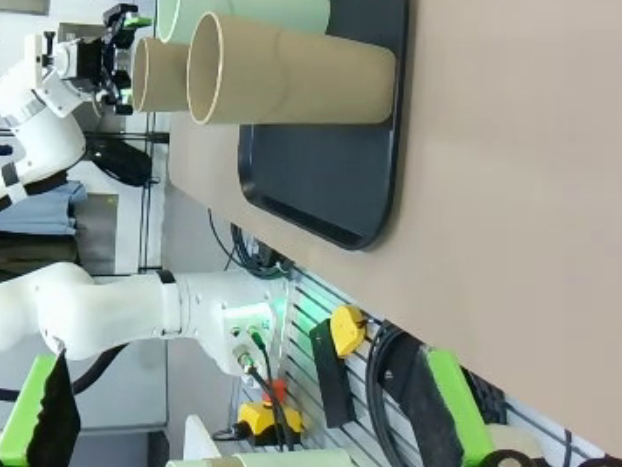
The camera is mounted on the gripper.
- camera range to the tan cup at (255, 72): 440 mm
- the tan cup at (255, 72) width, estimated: 70 mm
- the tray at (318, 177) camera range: 625 mm
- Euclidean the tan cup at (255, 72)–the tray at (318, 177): 211 mm
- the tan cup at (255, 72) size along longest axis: 168 mm
